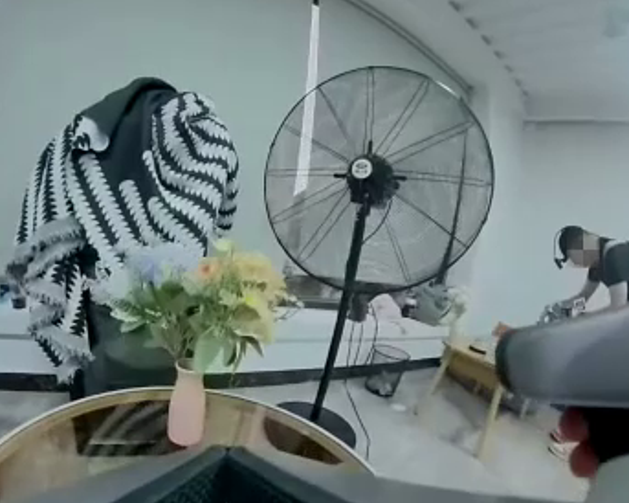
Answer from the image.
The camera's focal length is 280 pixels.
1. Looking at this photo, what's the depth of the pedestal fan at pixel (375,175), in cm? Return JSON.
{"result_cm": 95.3}
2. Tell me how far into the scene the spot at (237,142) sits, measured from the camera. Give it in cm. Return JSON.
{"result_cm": 134.6}
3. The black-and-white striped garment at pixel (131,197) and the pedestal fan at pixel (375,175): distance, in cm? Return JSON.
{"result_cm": 73.5}
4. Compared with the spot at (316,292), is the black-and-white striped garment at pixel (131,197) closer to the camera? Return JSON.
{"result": true}
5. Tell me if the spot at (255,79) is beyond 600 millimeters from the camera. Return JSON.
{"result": true}
